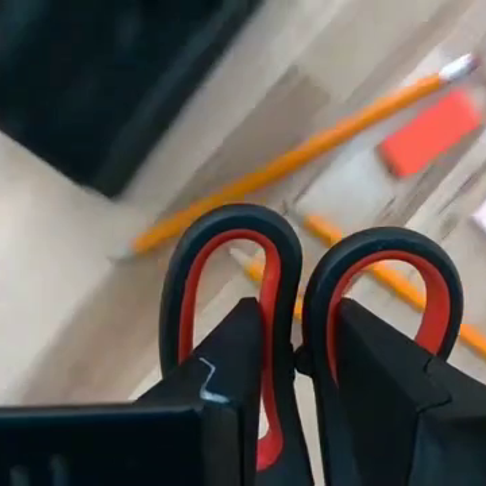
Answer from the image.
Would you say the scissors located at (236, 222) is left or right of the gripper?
Left.

